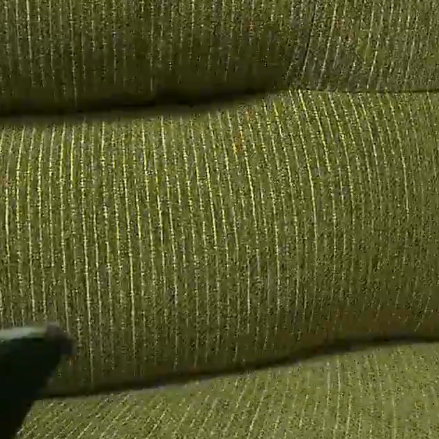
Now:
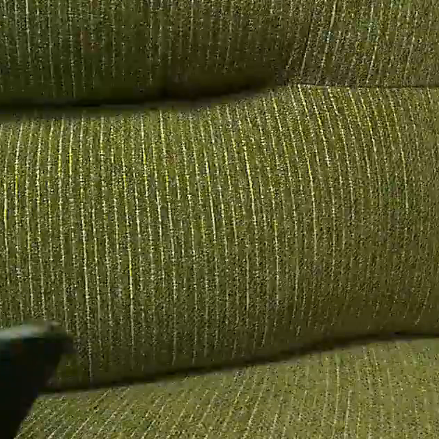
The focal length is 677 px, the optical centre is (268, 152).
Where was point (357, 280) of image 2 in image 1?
[358, 285]
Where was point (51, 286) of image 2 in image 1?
[52, 291]
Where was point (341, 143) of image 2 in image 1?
[341, 148]
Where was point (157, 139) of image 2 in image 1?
[158, 144]
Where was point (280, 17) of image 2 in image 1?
[281, 22]
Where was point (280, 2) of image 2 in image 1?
[281, 8]
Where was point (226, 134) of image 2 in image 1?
[227, 139]
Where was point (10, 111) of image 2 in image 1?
[12, 117]
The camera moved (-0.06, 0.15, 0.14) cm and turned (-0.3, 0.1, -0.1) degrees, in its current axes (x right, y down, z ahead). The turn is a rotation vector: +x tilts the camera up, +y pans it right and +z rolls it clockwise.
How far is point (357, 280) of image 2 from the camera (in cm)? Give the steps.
Match in image 1: (358, 285)
Lens distortion: small
Corrected for the turn = (358, 285) rotated by (0.3, -0.1, 0.1) degrees = (356, 281)
Parallax in x = 356 - 357 = -1 px, too small to triangulate
Depth by eye ≈ 54.0 cm
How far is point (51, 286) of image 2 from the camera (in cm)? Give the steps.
Match in image 1: (52, 291)
Lens distortion: small
Corrected for the turn = (52, 291) rotated by (0.3, -0.1, 0.1) degrees = (51, 287)
Parallax in y = 287 - 286 = 1 px, too small to triangulate
Depth by eye ≈ 46.8 cm
